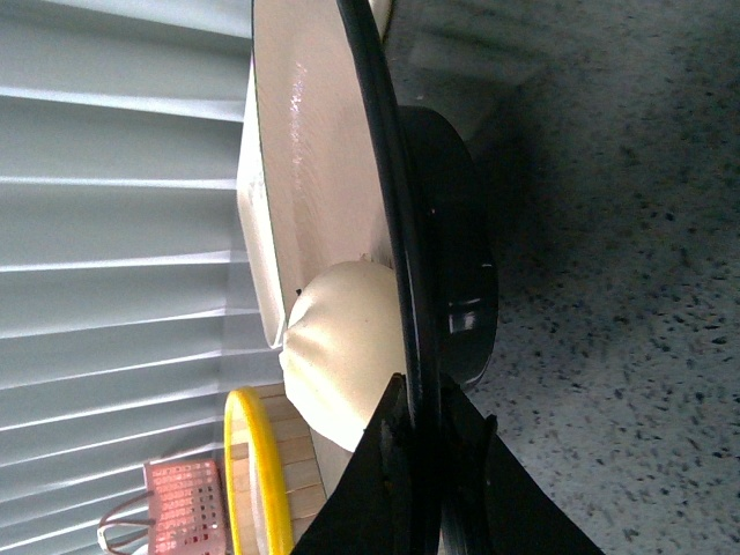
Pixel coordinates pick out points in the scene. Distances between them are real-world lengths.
The segment joining pixel (239, 76) and pixel (53, 424) has a length of 841 mm.
Straight-line distance, pixel (405, 283) to pixel (703, 249): 82 mm.
Checking pixel (703, 249) against pixel (405, 283), the one with less depth is pixel (405, 283).
From the camera's viewpoint, the farther of pixel (399, 383) and pixel (508, 515) is pixel (399, 383).
The camera is separated from pixel (711, 205) by 105 mm.
The distance from the camera to pixel (53, 424) comes out to 964 mm.
